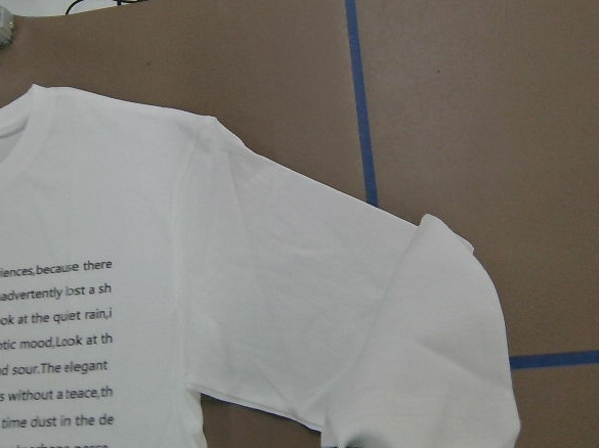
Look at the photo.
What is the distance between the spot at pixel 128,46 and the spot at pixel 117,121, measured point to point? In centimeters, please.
~8.8cm
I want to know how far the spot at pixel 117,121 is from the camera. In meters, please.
~0.482m
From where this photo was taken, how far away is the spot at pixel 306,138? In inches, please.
~17.7in
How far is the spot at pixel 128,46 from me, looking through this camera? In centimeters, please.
~50.4cm
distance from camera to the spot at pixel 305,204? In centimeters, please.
~43.3cm
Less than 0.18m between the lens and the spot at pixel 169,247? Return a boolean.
false
